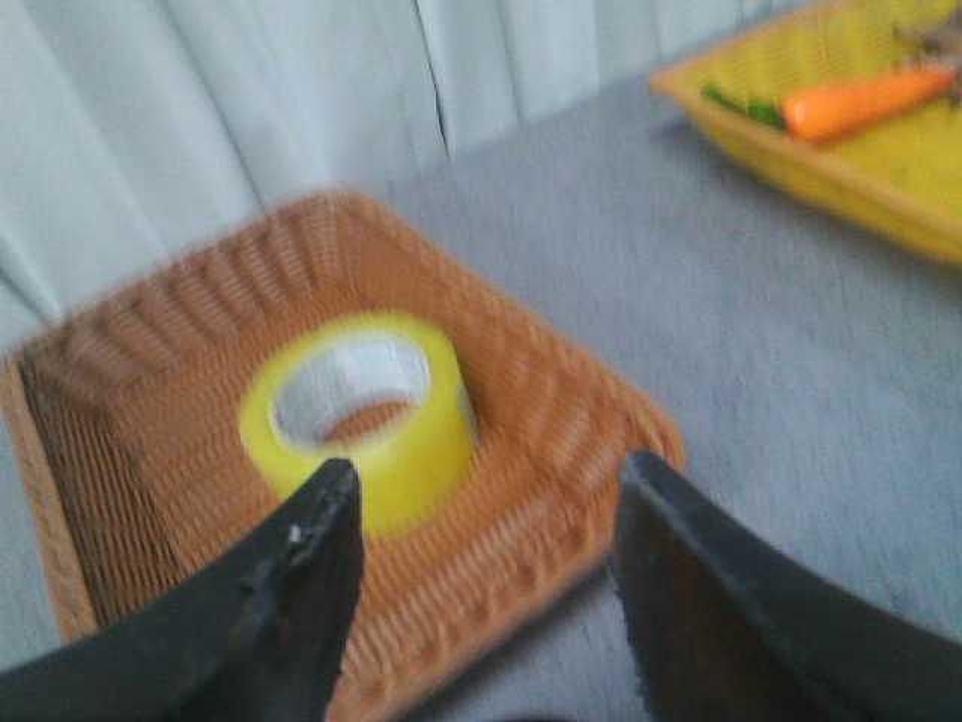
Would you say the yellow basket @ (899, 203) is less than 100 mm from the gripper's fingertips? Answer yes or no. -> No
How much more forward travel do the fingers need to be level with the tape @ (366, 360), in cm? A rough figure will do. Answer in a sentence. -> The forward offset of the tape @ (366, 360) from the gripper's fingertips along the gripper's axis is 27 cm.
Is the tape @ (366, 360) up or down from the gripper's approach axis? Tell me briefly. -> Go down.
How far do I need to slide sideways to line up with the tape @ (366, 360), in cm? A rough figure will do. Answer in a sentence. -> Measured left/right from the fingertips, the tape @ (366, 360) sits 6 cm to the left.
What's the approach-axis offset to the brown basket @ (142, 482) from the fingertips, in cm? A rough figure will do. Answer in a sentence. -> The axial distance from the jaws to the brown basket @ (142, 482) is 25 cm.
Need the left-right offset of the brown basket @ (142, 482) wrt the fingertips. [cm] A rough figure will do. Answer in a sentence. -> To line the gripper up with the brown basket @ (142, 482), it needs to move 18 cm to the left.
